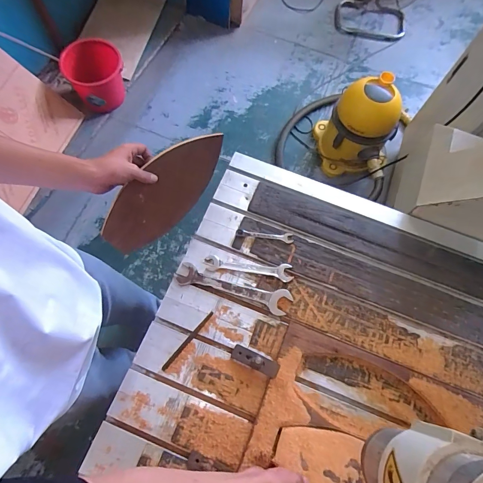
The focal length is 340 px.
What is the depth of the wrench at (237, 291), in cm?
73.1
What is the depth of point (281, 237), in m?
0.78
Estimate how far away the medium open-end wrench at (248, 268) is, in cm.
75.2
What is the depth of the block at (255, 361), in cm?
66.0
